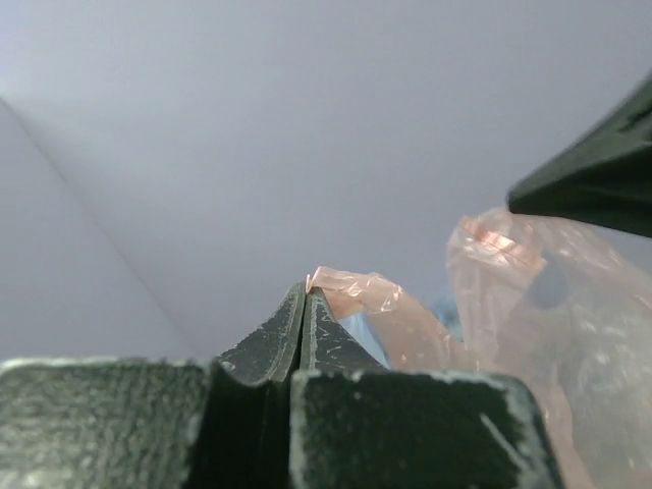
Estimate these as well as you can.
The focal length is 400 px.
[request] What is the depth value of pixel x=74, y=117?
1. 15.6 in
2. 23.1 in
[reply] 2
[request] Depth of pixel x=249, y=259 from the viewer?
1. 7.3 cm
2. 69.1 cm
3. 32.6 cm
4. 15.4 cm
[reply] 2
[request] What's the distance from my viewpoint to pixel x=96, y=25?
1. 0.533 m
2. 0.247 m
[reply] 1
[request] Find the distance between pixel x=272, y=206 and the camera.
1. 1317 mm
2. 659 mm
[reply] 2
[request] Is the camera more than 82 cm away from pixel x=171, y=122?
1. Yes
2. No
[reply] 2
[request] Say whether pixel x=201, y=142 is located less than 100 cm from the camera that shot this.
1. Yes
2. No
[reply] 1
